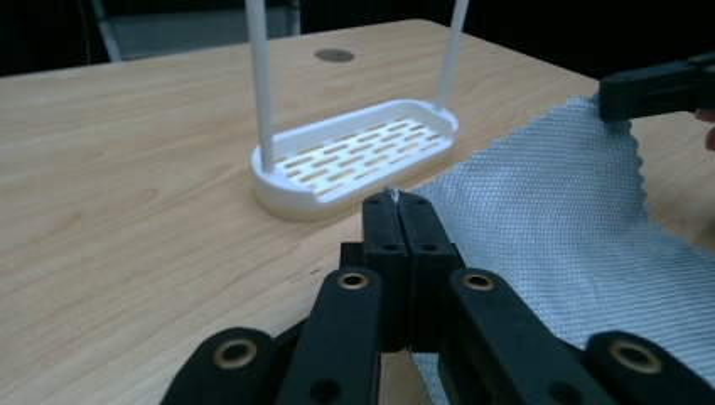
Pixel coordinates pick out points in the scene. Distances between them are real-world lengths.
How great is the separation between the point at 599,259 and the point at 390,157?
144 millimetres

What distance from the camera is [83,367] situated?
150 millimetres

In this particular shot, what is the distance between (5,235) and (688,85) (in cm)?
37.5

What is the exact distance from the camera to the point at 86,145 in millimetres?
266

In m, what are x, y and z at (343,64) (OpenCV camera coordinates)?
(-0.017, -0.163, 0.431)

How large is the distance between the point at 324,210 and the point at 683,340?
0.193 metres

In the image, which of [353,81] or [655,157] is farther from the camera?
[353,81]

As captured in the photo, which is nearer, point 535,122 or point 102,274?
point 102,274

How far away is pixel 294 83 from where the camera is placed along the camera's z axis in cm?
38.1

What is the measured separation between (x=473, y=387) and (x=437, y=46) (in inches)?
20.82

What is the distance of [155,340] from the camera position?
0.161 metres

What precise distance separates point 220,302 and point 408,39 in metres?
0.475

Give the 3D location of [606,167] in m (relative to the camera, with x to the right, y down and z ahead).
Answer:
(0.150, -0.021, 0.220)

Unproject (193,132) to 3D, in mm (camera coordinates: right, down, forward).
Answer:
(-132, -57, 293)

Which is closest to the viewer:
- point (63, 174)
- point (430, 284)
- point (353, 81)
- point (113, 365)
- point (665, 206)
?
point (430, 284)

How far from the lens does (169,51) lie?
1.457m

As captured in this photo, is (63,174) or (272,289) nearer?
(272,289)

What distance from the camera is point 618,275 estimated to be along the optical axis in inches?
7.99

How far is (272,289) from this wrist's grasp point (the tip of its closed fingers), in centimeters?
9.7

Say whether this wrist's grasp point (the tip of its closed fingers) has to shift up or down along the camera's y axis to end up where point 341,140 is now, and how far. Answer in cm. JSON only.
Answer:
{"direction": "up", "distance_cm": 5.4}

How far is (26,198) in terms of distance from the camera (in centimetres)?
22.0

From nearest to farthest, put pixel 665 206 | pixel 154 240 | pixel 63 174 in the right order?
pixel 154 240
pixel 63 174
pixel 665 206

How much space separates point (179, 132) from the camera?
291mm

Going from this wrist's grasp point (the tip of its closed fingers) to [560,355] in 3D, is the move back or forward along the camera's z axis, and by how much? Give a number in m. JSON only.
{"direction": "back", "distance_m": 0.061}

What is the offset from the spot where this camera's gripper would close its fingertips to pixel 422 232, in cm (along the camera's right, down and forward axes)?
(0.6, 0.0, -2.5)

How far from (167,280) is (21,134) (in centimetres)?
19.9

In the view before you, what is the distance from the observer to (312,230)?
22.0 centimetres
